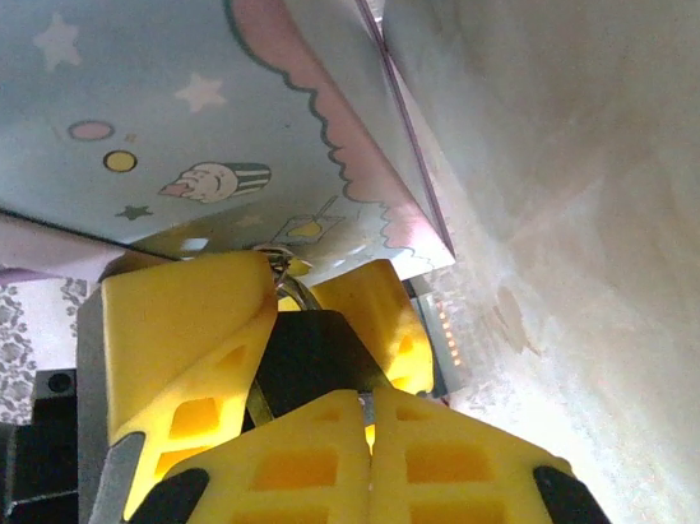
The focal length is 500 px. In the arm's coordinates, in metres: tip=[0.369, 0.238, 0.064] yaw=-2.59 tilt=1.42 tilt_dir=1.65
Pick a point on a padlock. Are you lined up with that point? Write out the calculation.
Padlock: at (319, 361)
Where the gripper would land if lowered vertically: (640, 319)
Error right in the image: about -0.010 m
Error up in the image: about -0.012 m
Image right, in the arm's axes = (cos(yaw), sin(yaw)) = (cos(-2.59), sin(-2.59)) = (-0.852, -0.524)
Image up, in the arm's axes = (-sin(yaw), cos(yaw)) = (0.524, -0.852)
Move = error right * image right + error up * image up = -0.010 * (-0.852, -0.524) + (-0.012) * (0.524, -0.852) = (0.002, 0.015) m
Target = tip + move = (0.369, 0.238) + (0.002, 0.015) = (0.371, 0.253) m
Length of the move = sqrt(0.002^2 + 0.015^2) = 0.015 m
Lined up (within 0.02 m)? 0.015 < 0.02, so yes
